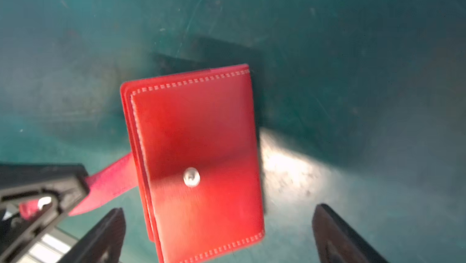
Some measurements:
The physical width of the red card holder at pixel (190, 118) comes out to seven centimetres.
The estimated length of the red card holder at pixel (190, 118) is ten centimetres.
The red card holder at pixel (190, 118) appears at a camera distance of eleven centimetres.
